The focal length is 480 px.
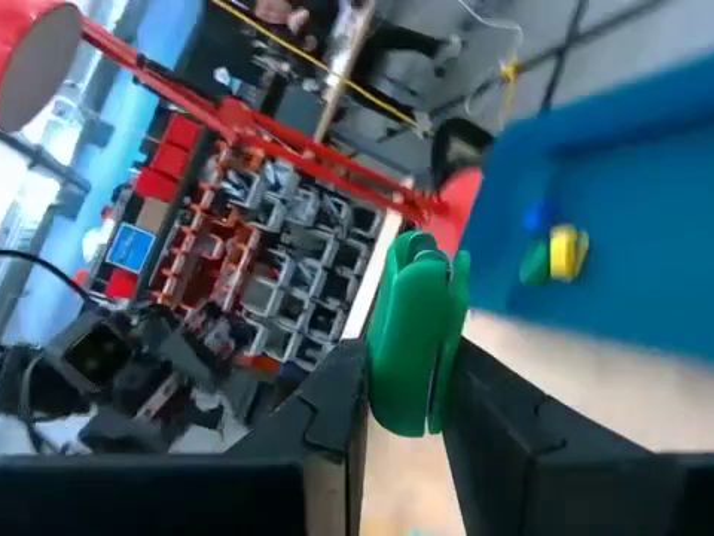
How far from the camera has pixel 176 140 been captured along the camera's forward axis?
2311 millimetres

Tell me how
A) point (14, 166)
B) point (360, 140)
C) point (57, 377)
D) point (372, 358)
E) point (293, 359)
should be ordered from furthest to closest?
point (14, 166), point (360, 140), point (293, 359), point (57, 377), point (372, 358)

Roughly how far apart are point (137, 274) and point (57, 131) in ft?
7.581

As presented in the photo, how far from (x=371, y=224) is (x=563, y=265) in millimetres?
2106

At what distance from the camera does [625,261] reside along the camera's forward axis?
0.368 m

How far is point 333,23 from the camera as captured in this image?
2.816 m

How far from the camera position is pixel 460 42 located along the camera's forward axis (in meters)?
3.242

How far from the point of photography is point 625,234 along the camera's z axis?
0.378 meters

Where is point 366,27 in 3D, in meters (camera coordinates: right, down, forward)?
(0.048, -1.210, 2.424)

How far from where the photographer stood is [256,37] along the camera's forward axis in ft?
9.550

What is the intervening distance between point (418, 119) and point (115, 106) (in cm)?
248.2

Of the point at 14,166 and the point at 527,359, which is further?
the point at 14,166

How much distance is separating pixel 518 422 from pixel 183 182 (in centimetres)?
244.3

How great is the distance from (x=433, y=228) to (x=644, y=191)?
0.833ft

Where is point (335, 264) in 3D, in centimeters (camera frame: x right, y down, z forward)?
(-10.9, -1.8, 244.1)

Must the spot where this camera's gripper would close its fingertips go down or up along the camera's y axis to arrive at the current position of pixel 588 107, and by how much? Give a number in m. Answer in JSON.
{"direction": "up", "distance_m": 0.146}

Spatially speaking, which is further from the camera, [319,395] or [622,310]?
[622,310]

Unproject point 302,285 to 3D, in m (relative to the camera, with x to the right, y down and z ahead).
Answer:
(-0.271, 0.085, 2.403)

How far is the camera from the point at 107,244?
89.51 inches

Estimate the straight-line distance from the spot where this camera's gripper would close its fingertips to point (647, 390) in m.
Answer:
0.281

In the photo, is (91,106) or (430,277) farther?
(91,106)

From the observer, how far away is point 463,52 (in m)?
3.184

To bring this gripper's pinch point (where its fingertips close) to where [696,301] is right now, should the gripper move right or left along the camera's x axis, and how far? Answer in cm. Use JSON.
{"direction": "right", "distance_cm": 20.8}

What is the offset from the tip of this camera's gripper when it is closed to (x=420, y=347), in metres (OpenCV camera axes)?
(0.002, -0.004, -0.019)

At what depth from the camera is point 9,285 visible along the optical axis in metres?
3.864

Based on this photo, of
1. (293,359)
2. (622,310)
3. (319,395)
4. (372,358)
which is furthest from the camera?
(293,359)

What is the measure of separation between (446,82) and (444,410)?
3433mm
